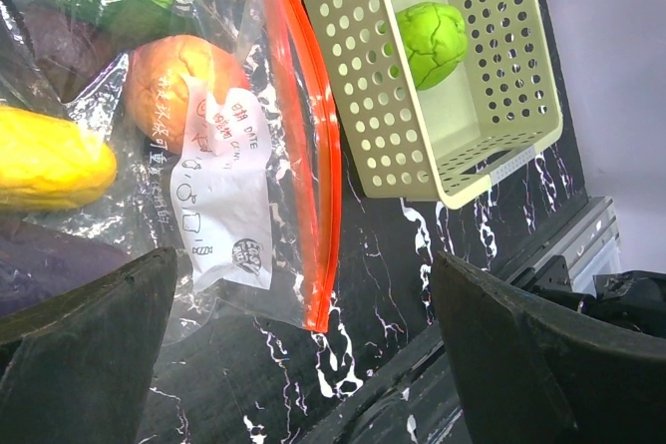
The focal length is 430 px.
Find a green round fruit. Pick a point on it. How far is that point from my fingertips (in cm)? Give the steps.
Where the fingertips would meet: at (301, 260), depth ≈ 14.9 cm
Green round fruit: at (432, 25), depth ≈ 32.7 cm
Forward = object depth − fingertip depth = 32.7 − 14.9 = 17.8 cm
Right of the fingertips ≈ 9.7 cm
Down from the fingertips ≈ -15.7 cm
Straight-line distance = √(forward² + right² + down²) = √(17.8² + 9.7² + (-15.7)²) = 25.6 cm
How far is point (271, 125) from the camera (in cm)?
21.1
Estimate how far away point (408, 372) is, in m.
0.393
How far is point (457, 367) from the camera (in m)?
0.124
